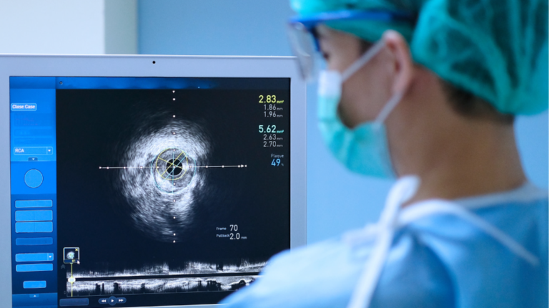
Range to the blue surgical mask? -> 72.4 centimetres.
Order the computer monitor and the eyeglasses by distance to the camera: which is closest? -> The eyeglasses.
